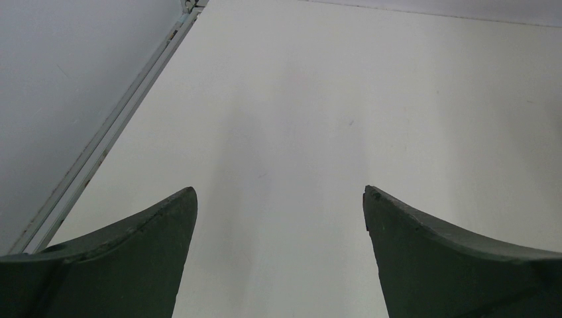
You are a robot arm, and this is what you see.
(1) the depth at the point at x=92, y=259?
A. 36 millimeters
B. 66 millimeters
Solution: B.
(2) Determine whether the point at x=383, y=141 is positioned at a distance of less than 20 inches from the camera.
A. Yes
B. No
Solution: A.
